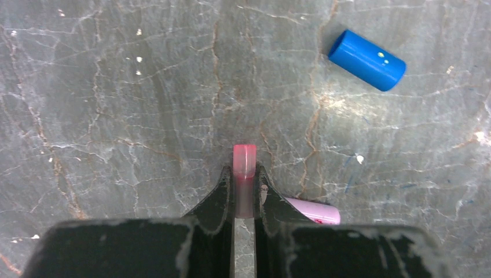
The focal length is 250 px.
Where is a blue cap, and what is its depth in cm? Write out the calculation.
Position in the image: (367, 59)
Endpoints: (334, 42), (400, 80)
Apparent size = sqrt((400 - 334)**2 + (80 - 42)**2) = 76 px
Actual size ~ 3.2 cm
Distance from the camera = focal length * actual size / apparent size = 250 * 3.2 / 76 = 10.5 cm
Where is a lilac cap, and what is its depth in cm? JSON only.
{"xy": [315, 212], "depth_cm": 14.5}
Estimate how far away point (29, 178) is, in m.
0.179
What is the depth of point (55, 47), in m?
0.136
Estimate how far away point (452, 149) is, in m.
0.130
